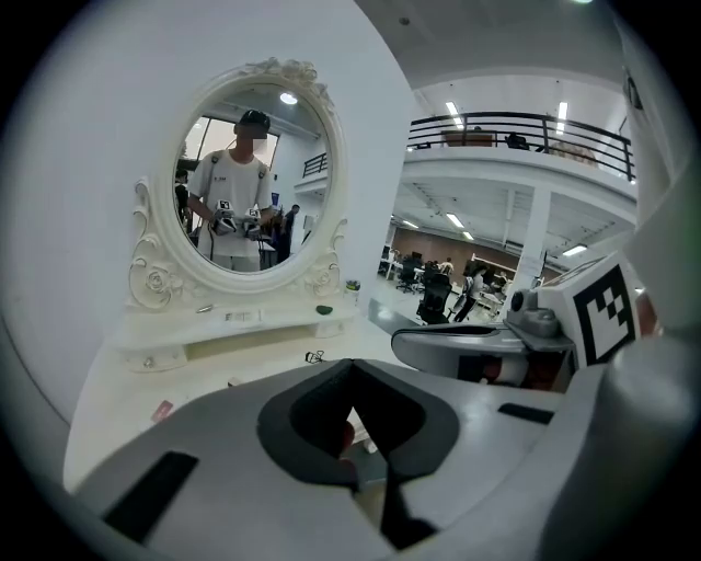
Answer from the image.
camera range to pixel column 472, row 232 - 448.2cm
viewer distance to pixel column 431, row 135 - 235.7cm
camera depth of pixel column 484, row 332 - 12.4cm
pixel column 356, row 167 depth estimate - 56.5cm
